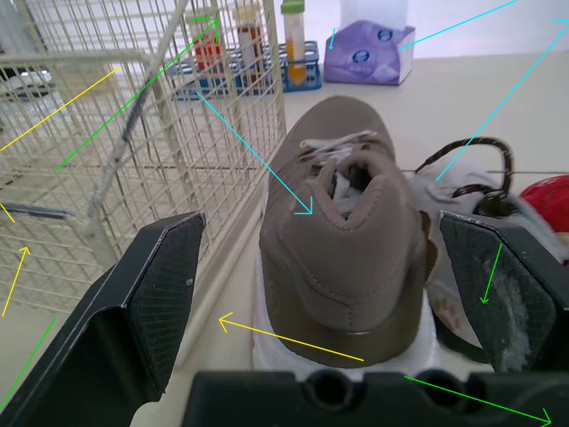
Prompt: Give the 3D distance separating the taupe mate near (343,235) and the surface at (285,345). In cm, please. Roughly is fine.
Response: 5cm

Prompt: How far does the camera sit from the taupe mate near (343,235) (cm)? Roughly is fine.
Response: 9cm

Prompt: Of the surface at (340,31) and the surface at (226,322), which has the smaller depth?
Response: the surface at (226,322)

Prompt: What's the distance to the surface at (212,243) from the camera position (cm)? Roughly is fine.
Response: 25cm

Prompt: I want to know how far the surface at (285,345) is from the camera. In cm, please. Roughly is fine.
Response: 12cm

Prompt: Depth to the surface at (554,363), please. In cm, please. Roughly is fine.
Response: 6cm

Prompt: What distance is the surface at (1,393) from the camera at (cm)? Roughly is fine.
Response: 19cm

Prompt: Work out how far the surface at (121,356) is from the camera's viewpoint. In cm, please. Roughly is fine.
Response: 6cm

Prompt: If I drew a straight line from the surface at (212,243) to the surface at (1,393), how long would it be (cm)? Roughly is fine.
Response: 14cm

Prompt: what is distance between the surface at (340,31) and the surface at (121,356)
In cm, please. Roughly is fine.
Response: 54cm

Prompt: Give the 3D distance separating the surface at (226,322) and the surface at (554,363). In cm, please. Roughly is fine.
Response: 17cm

